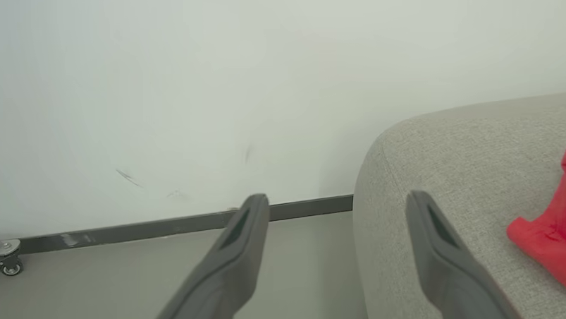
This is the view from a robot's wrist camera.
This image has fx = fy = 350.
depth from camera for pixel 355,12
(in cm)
56.7 centimetres, roughly.
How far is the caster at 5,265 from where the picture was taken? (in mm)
I'd say 788 millimetres.
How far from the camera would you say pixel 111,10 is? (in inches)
22.9 inches.
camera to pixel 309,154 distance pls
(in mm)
Estimated at 709 millimetres.
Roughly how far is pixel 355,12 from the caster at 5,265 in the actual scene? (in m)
I'd say 0.883 metres.
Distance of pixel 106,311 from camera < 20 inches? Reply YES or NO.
NO
